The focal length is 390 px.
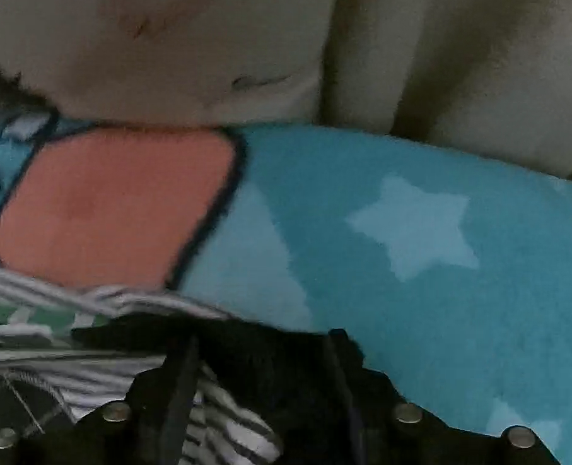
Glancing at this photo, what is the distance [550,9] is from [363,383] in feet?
0.514

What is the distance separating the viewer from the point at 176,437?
0.077 metres

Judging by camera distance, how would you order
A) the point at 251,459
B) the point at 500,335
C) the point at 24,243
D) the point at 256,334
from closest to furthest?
1. the point at 251,459
2. the point at 256,334
3. the point at 500,335
4. the point at 24,243

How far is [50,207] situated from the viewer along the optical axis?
178mm

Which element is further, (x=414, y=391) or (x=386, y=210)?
(x=386, y=210)

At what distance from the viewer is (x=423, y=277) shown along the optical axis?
0.156 meters

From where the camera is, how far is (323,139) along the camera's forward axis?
0.630 ft

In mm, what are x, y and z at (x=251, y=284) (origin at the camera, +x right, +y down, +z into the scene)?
(-14, 21, 157)

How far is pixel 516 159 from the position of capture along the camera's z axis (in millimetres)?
193

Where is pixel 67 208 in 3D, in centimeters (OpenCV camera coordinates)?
(-11.2, -1.2, 17.8)

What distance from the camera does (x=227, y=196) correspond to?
0.579 ft

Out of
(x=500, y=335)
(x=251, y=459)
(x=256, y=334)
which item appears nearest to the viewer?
(x=251, y=459)

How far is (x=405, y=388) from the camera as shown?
5.32 inches

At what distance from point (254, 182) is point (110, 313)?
87 millimetres

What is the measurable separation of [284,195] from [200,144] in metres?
0.054

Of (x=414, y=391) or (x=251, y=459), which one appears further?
(x=414, y=391)

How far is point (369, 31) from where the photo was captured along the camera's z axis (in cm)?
15.0

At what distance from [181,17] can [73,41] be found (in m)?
0.043

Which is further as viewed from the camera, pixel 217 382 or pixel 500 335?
pixel 500 335

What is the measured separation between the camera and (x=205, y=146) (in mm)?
191

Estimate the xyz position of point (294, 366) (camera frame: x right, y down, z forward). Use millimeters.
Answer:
(3, 39, 108)

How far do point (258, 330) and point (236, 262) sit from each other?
1.86 inches

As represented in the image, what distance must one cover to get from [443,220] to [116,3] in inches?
6.28
